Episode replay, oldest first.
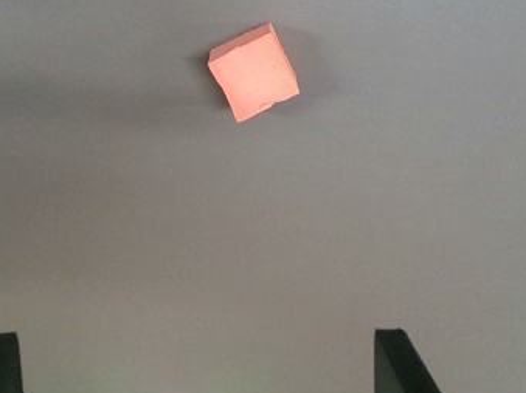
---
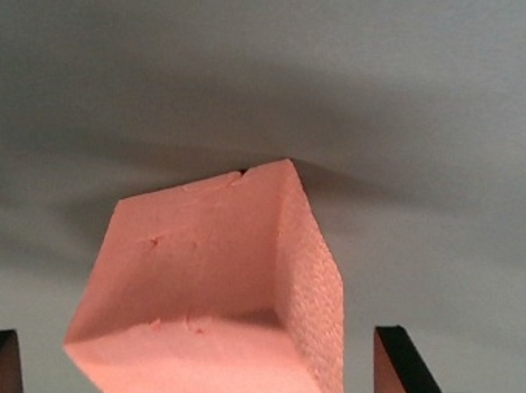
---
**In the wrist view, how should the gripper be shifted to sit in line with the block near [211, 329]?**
0.4 cm to the right / 1.1 cm up

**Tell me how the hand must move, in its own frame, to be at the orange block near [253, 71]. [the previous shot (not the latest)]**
2.8 cm to the right / 6.1 cm up / 36.4 cm forward

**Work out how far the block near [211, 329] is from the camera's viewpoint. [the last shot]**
About 14.4 cm

